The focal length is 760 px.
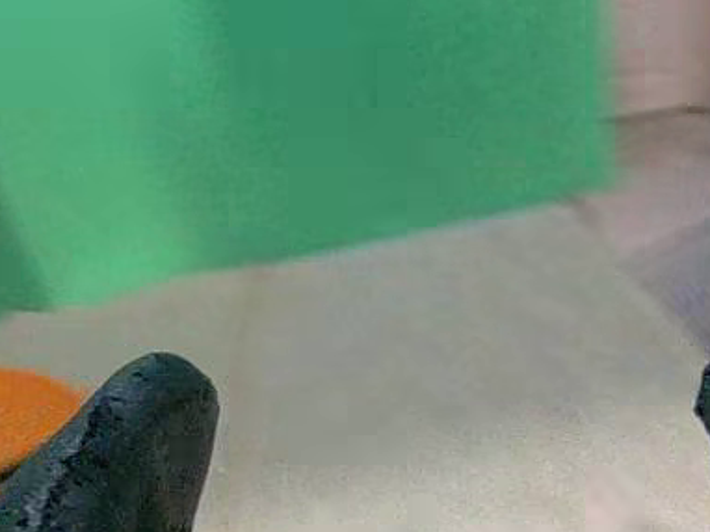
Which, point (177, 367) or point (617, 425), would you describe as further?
point (617, 425)

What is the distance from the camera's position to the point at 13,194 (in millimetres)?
507

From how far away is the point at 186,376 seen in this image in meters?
0.097

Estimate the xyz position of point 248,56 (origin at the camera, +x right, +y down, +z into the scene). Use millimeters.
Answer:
(-65, -128, 477)

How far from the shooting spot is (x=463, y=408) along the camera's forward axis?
343 mm

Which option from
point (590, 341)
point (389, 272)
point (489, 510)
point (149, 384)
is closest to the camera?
point (149, 384)

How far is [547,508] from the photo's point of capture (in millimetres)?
275

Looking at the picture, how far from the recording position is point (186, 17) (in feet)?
1.532

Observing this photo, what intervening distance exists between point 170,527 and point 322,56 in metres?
0.426

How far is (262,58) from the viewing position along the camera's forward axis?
477 millimetres

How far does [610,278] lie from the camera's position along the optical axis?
0.418m

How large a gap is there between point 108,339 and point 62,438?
1.398ft

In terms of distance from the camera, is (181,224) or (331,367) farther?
(181,224)

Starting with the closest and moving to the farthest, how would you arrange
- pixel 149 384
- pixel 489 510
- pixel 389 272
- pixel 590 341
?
1. pixel 149 384
2. pixel 489 510
3. pixel 590 341
4. pixel 389 272

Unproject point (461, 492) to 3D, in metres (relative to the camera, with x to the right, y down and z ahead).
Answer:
(0.043, 0.091, 0.294)

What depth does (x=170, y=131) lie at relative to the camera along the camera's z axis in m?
0.494

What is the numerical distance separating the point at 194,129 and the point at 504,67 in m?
0.202

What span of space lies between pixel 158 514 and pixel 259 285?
0.429 m

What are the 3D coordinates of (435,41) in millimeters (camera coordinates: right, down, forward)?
(51, -139, 476)

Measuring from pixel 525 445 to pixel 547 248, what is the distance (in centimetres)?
18.6

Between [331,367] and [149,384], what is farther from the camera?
[331,367]

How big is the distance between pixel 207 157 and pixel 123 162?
54mm

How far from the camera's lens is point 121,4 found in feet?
1.522
